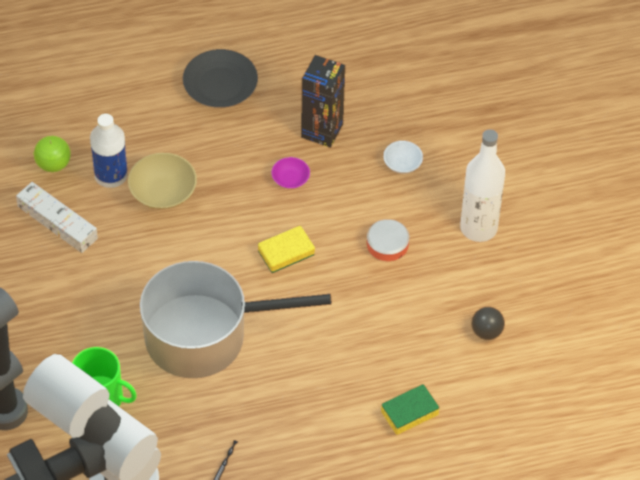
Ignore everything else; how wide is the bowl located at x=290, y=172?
0.08 meters.
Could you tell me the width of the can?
0.08 meters.
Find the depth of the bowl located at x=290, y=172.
4.65 meters.
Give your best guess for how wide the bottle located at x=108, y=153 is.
0.07 meters.
